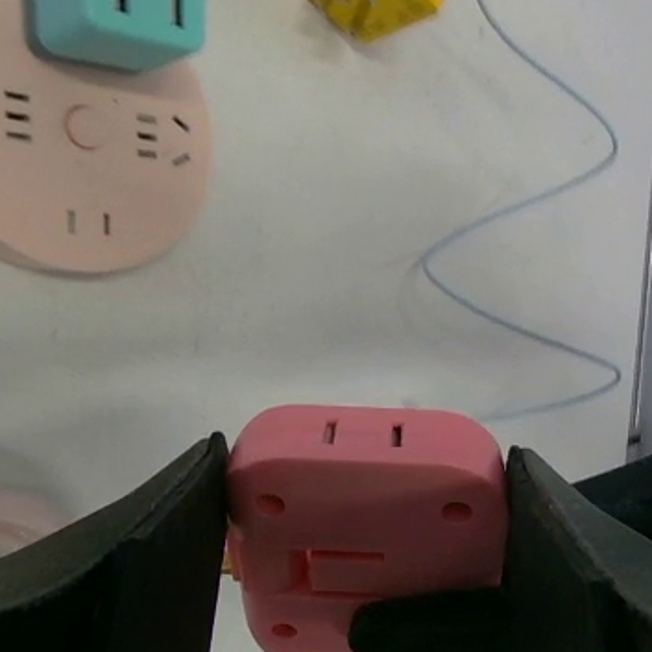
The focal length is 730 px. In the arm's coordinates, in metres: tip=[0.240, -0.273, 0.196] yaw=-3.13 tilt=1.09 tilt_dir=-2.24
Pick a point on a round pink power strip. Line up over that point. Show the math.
Round pink power strip: at (74, 165)
Going straight down, the gripper lands at: (373, 460)
Error right in the picture ≈ 0.014 m (measured in the arm's xy plane; from this camera angle, the point appears left of the landing spot)
Error up in the picture ≈ 0.075 m
Picture right, in the arm's axes = (cos(yaw), sin(yaw)) = (cos(-3.13), sin(-3.13)) = (-1.000, -0.012)
Picture up, in the arm's axes = (-sin(yaw), cos(yaw)) = (0.012, -1.000)
Move = error right * picture right + error up * picture up = 0.014 * (-1.000, -0.012) + 0.075 * (0.012, -1.000) = (-0.013, -0.075) m
Goal = tip + move = (0.240, -0.273) + (-0.013, -0.075) = (0.227, -0.348) m
Distance to move = sqrt((-0.013)^2 + (-0.075)^2) = 0.076 m
Lined up before moving (within 0.02 m)? 0.076 >= 0.02, so no
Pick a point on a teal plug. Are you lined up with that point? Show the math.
Teal plug: at (119, 8)
Going straight down, the gripper lands at: (373, 460)
Error right in the picture ≈ 0.007 m (measured in the arm's xy plane; from this camera angle, the point appears left of the landing spot)
Error up in the picture ≈ 0.115 m
Picture right, in the arm's axes = (cos(yaw), sin(yaw)) = (cos(-3.13), sin(-3.13)) = (-1.000, -0.012)
Picture up, in the arm's axes = (-sin(yaw), cos(yaw)) = (0.012, -1.000)
Move = error right * picture right + error up * picture up = 0.007 * (-1.000, -0.012) + 0.115 * (0.012, -1.000) = (-0.006, -0.115) m
Goal = tip + move = (0.240, -0.273) + (-0.006, -0.115) = (0.234, -0.388) m
Distance to move = sqrt((-0.006)^2 + (-0.115)^2) = 0.115 m
Lined up (within 0.02 m)? 0.115 >= 0.02, so no
